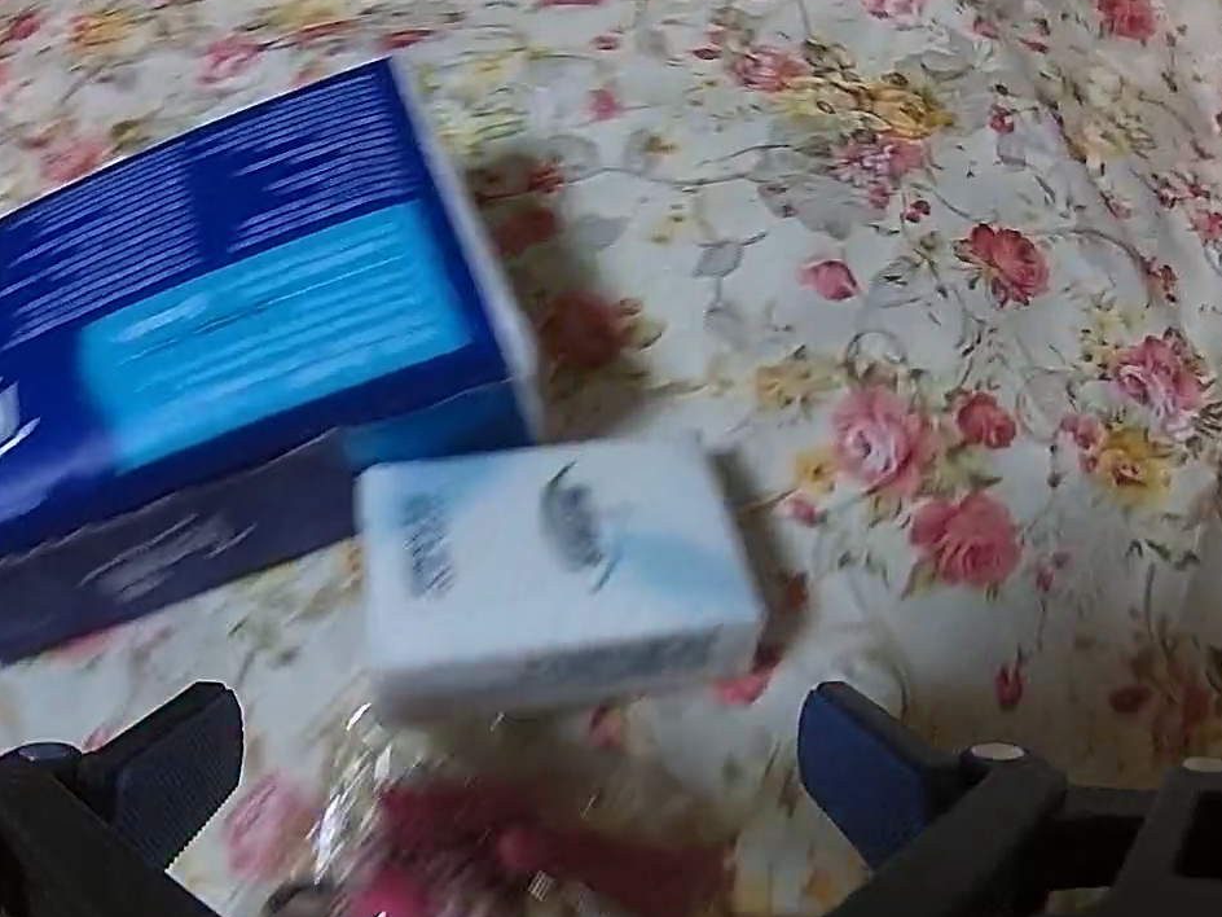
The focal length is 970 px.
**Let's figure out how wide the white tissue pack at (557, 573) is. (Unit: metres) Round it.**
0.05 metres, roughly.

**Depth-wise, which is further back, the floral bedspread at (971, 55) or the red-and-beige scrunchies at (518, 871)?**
The floral bedspread is the farther one.

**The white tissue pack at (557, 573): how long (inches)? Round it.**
Approximately 3 inches.

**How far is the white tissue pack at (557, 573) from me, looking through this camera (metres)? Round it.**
Looks like 0.17 metres.

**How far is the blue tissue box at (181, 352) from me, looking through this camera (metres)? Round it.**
It's 0.18 metres away.

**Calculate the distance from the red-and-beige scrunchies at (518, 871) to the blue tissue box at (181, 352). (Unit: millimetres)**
Roughly 117 millimetres in a straight line.

